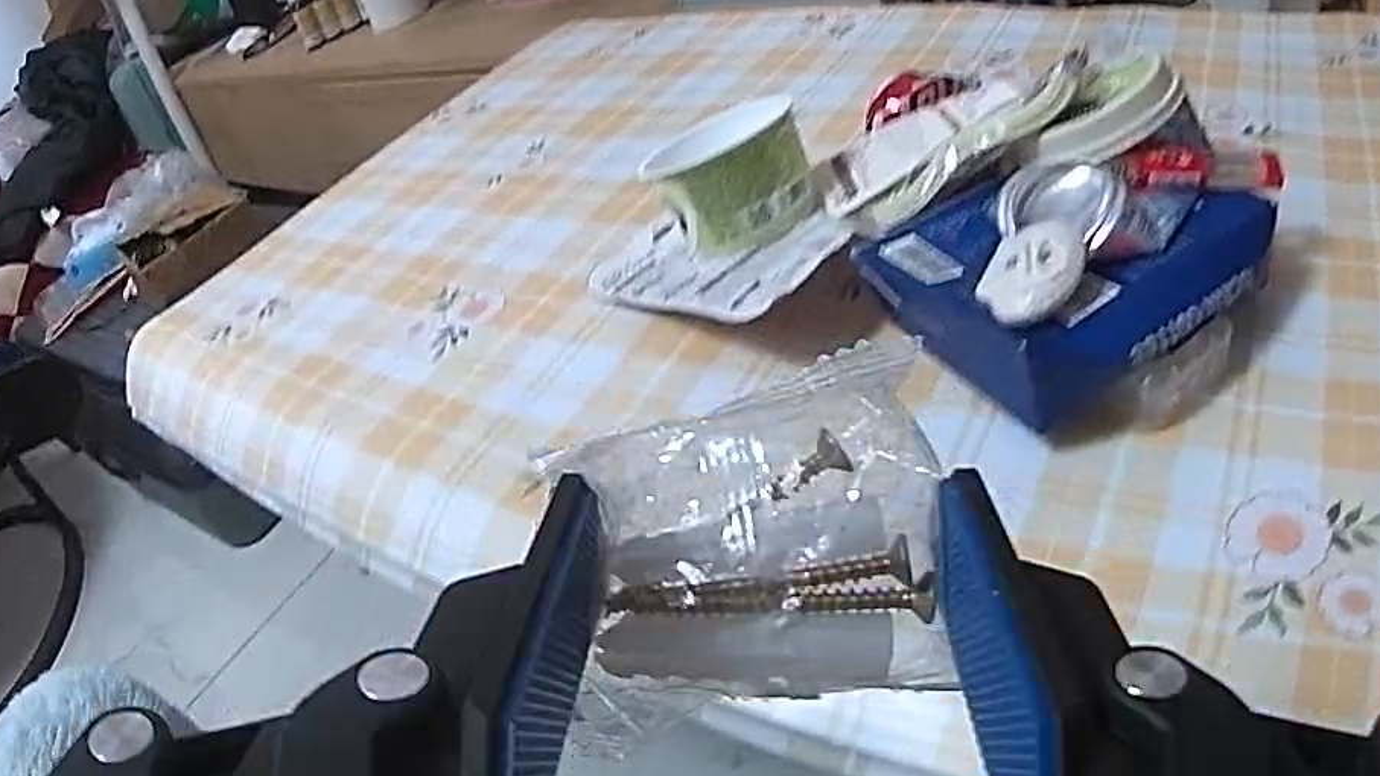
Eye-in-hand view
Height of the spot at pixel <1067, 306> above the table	1.7 in.
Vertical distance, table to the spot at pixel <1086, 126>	3.1 in.
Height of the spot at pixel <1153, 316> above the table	1.6 in.
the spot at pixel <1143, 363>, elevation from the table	1.2 in.
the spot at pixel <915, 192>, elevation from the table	1.9 in.
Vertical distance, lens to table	10.6 in.
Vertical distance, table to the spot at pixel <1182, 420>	0.0 in.
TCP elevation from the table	6.7 in.
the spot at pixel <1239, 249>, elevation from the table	1.7 in.
